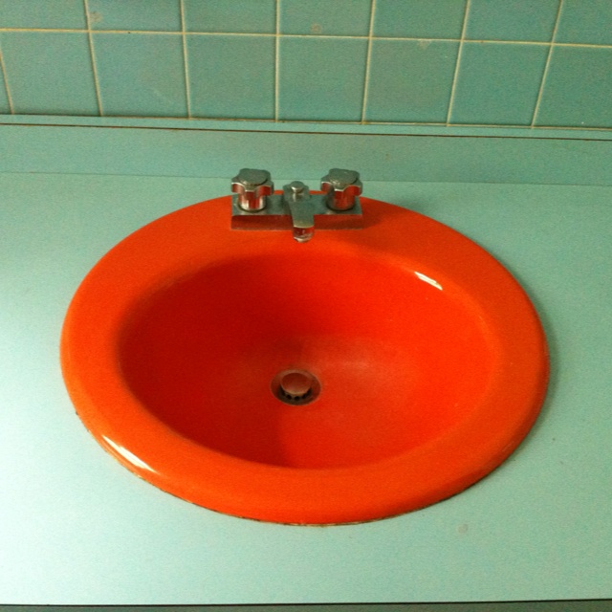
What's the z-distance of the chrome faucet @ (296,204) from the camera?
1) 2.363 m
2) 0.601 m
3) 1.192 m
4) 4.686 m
3) 1.192 m
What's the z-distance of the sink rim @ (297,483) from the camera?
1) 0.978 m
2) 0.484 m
1) 0.978 m
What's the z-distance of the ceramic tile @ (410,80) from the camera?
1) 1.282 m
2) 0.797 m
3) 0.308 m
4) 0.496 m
1) 1.282 m
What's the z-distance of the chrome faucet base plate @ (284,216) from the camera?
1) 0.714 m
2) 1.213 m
2) 1.213 m
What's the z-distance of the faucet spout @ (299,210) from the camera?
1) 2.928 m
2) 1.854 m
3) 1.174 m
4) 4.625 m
3) 1.174 m
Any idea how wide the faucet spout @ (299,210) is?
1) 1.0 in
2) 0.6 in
1) 1.0 in
